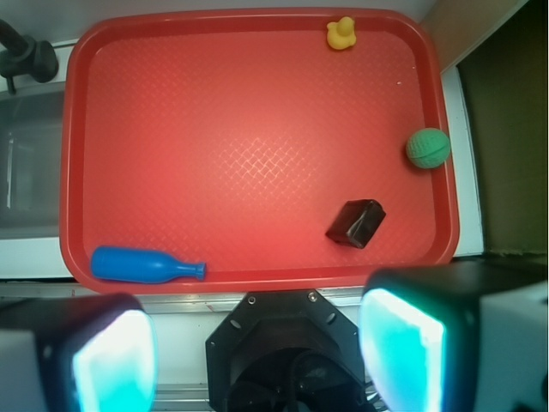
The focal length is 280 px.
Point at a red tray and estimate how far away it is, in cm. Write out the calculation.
Location: (240, 136)
Endpoints: (61, 155), (404, 146)
Apparent size = sqrt((404 - 61)^2 + (155 - 146)^2) = 343 px
Physical size ≈ 36.5 cm
Depth = focal length * physical size / apparent size = 280 * 36.5 / 343 = 29.8 cm
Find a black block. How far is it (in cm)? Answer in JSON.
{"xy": [354, 222], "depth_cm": 25.5}
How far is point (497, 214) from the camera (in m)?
0.287
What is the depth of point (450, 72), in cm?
31.3
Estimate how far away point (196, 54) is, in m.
0.309
